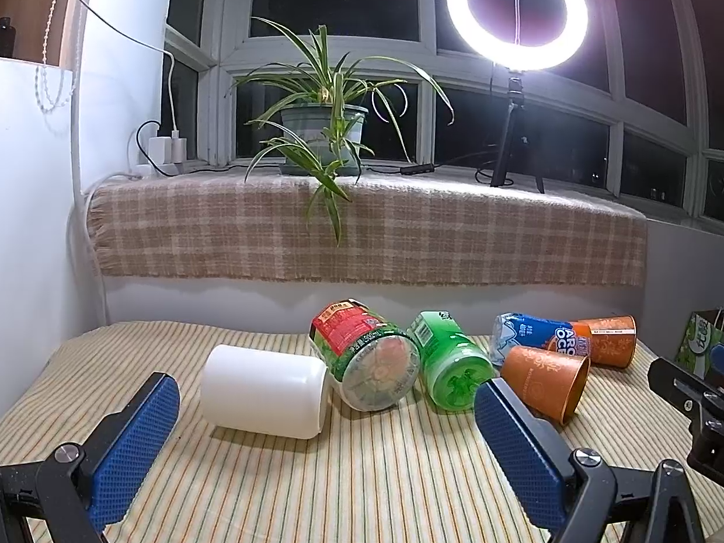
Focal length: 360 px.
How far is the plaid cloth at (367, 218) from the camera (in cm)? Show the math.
Real span: about 14.2 cm
Edge pixels: (366, 282), (369, 175)
Span in pixels = sqrt((369 - 366)^2 + (282 - 175)^2) = 107 px
Depth = focal length * real span / span in pixels = 360 * 14.2 / 107 = 47.8 cm
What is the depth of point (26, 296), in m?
0.353
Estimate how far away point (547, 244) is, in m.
0.455
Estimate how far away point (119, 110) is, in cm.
51.9
